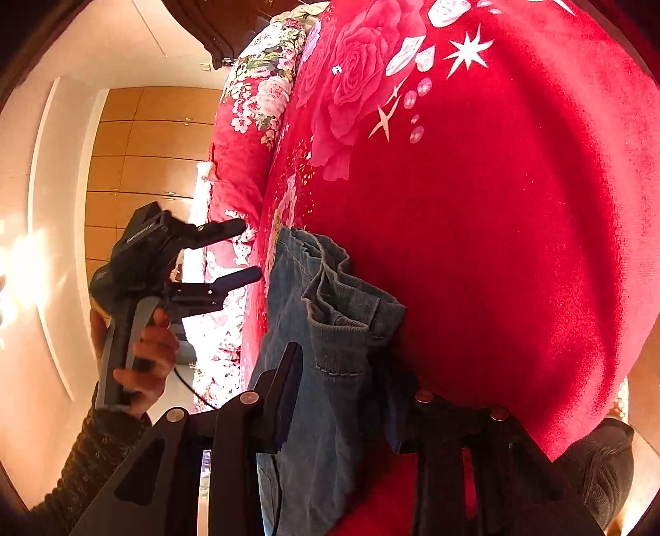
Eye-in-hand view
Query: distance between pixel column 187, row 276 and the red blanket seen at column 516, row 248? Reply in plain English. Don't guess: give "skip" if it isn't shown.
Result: Around 33.9 inches, point to point.
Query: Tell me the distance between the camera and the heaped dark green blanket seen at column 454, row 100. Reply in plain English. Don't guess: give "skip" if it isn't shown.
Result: skip
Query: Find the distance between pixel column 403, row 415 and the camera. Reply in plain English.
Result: It's 2.8 inches away.
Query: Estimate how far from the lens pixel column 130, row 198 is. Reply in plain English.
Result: Its depth is about 81.0 inches.
